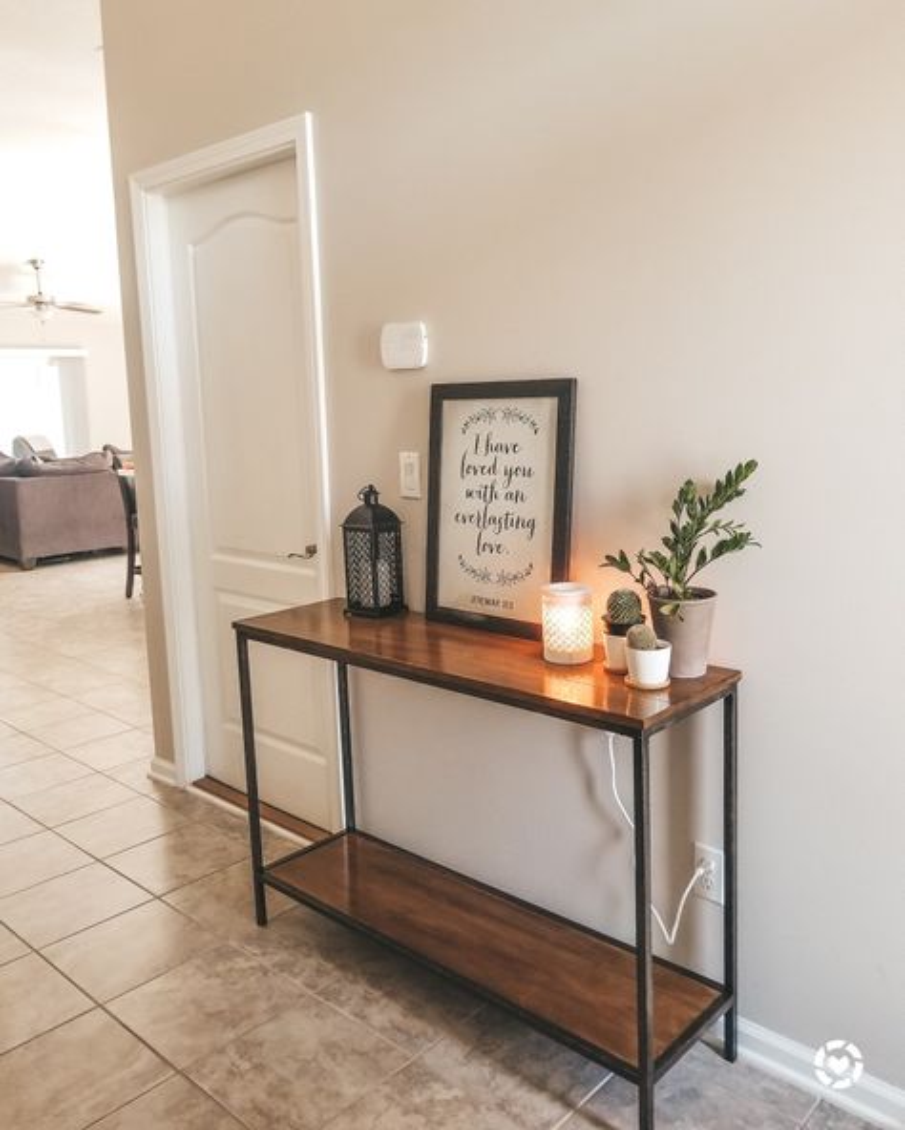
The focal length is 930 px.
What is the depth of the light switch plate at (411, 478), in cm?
235.0
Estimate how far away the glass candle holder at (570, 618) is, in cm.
183.7
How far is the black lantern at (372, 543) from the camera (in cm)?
233.8
